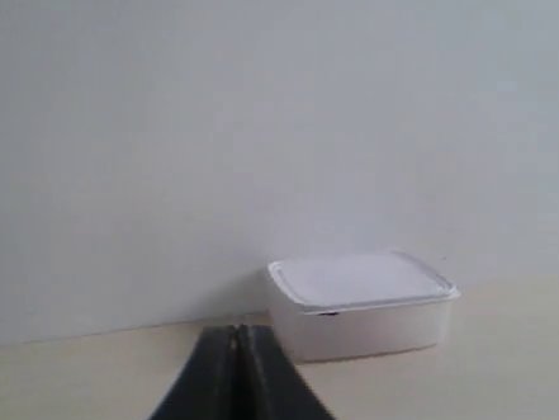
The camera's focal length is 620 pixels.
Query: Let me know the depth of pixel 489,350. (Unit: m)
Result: 0.67 m
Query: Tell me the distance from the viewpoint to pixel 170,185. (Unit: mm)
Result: 661 mm
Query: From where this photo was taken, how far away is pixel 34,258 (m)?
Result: 0.64 m
